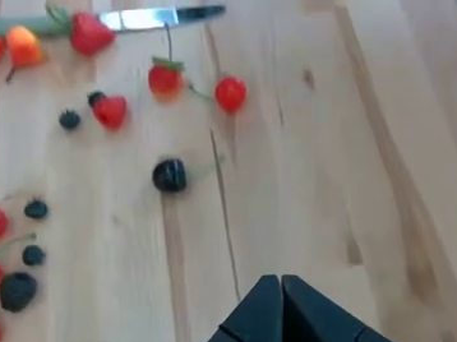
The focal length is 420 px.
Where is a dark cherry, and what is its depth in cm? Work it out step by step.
Position in the image: (169, 178)
Endpoints: (152, 175), (185, 175)
Span in the image = 185 − 152 = 33 px
True span ≈ 2.3 cm
Depth = focal length × true span ÷ span in the image = 420 × 2.3 ÷ 33 = 29.3 cm
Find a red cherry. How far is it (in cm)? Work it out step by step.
Position in the image: (231, 89)
Endpoints: (230, 77), (230, 112)
Span in the image = 112 − 77 = 35 px
True span ≈ 2.6 cm
Depth = focal length × true span ÷ span in the image = 420 × 2.6 ÷ 35 = 31.2 cm
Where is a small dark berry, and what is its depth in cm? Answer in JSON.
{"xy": [33, 253], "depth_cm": 28.8}
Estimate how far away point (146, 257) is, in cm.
29.1
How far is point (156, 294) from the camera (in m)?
0.28
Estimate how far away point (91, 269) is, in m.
0.29
